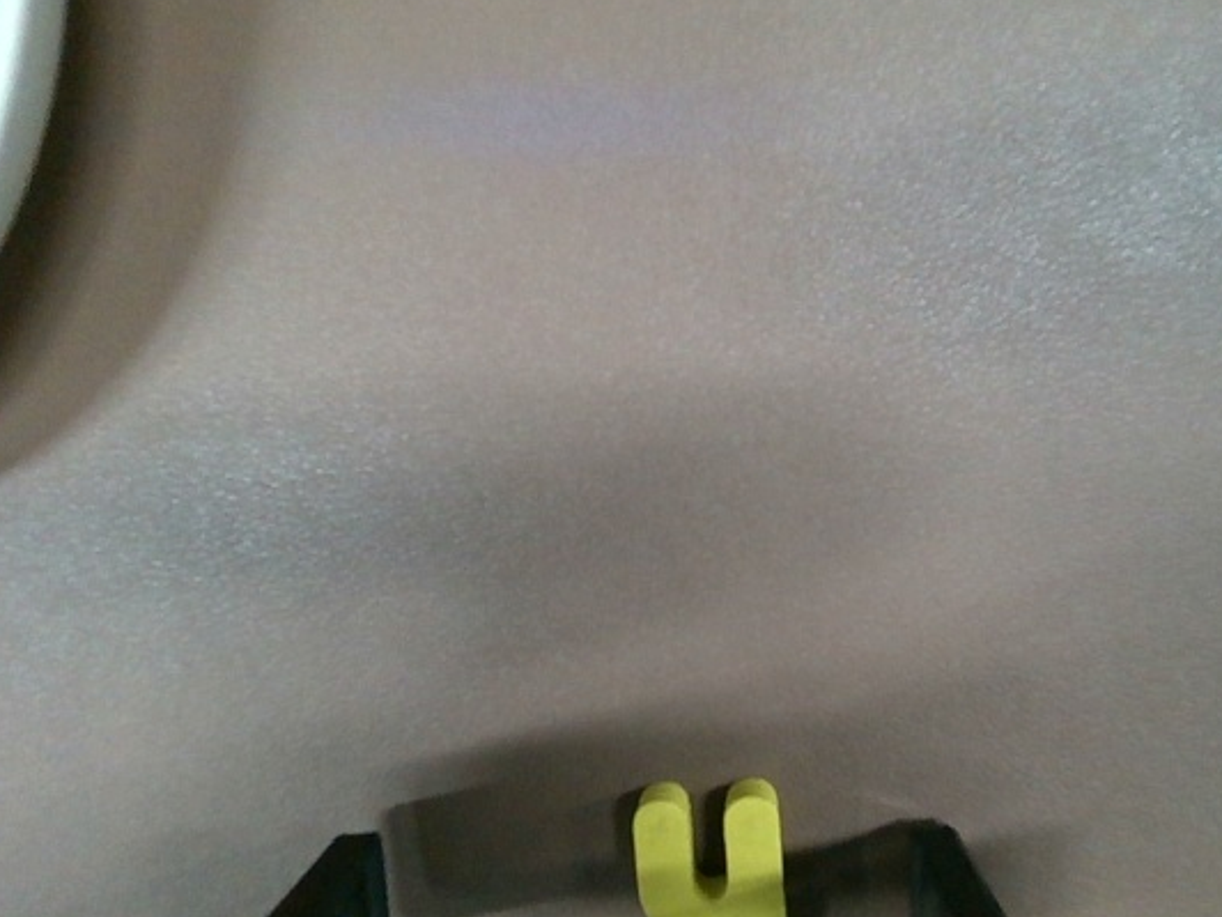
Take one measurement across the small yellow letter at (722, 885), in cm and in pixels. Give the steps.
Actual span ≈ 2.3 cm
Opposite edges: (636, 890), (783, 883)
Span in pixels = sqrt((783 - 636)^2 + (890 - 883)^2) = 147 px
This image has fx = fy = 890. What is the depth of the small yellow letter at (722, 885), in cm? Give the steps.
Depth = focal length * actual span / span in pixels = 890 * 2.3 / 147 = 13.9 cm
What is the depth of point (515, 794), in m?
0.145
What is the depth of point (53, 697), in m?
0.146
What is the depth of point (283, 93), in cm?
13.0
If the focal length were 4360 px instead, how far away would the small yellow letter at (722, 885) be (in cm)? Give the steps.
Depth = focal length * actual span / span in pixels = 4360 * 2.3 / 147 = 68.2 cm
